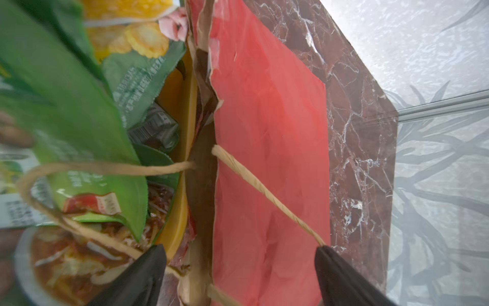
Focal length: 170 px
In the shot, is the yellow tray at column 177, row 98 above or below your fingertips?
above

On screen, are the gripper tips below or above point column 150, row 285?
above

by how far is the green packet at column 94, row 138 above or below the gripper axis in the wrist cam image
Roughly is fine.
63mm up

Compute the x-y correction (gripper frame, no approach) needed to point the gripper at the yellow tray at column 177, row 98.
52mm to the left, 63mm up

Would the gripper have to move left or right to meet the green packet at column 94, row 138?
left

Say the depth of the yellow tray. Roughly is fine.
about 142mm

